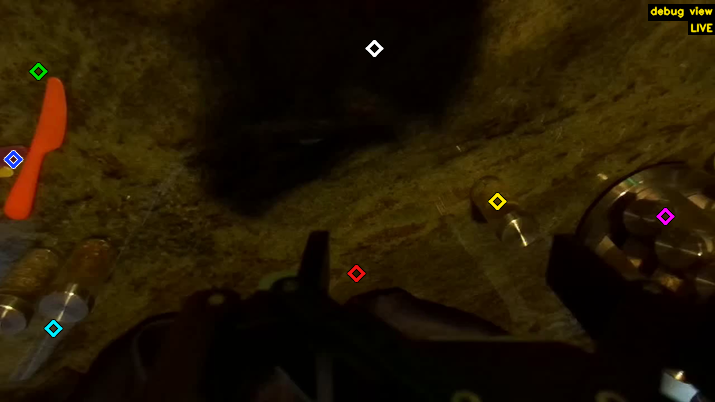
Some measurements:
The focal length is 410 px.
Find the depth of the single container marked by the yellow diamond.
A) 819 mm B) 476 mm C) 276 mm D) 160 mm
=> B
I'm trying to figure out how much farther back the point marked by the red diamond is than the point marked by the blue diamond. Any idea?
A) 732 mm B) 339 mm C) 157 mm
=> C
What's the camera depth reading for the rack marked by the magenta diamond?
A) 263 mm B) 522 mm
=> B
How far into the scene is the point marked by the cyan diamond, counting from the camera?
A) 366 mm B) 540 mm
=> B
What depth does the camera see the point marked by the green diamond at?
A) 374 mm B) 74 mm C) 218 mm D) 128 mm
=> A
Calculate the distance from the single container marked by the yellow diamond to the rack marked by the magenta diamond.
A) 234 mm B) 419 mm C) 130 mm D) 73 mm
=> A
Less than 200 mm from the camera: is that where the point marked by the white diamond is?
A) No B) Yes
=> A
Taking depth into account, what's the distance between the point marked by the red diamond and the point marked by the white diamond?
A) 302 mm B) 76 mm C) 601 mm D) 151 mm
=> A
